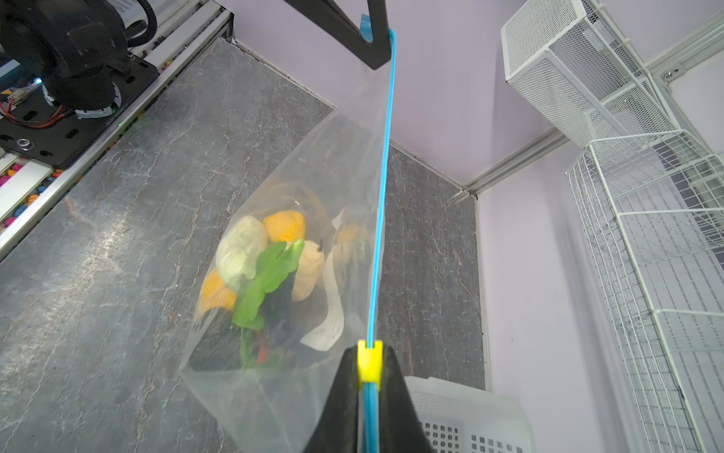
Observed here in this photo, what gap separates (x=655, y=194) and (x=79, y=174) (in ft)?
2.729

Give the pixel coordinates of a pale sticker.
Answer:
(126, 6)

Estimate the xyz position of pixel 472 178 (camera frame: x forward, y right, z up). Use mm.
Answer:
(767, 319, 111)

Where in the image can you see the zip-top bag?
(274, 392)

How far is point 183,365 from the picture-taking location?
29.4 cm

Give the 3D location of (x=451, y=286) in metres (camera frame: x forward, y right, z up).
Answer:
(0.554, 0.186, -0.139)

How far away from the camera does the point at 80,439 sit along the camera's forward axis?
0.785ft

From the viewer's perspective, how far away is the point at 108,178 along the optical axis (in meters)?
0.324

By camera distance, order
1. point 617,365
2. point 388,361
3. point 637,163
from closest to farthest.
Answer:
point 388,361, point 617,365, point 637,163

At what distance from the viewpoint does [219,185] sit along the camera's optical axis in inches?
15.36

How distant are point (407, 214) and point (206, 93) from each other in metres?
0.435

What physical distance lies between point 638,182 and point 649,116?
11.7 centimetres

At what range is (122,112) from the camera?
14.12 inches

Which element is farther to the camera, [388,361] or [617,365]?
[617,365]

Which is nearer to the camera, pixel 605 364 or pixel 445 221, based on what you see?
pixel 605 364

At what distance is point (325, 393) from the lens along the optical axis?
0.222 m

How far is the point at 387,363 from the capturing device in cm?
8.2

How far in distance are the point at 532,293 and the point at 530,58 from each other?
411mm

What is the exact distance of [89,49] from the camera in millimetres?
261
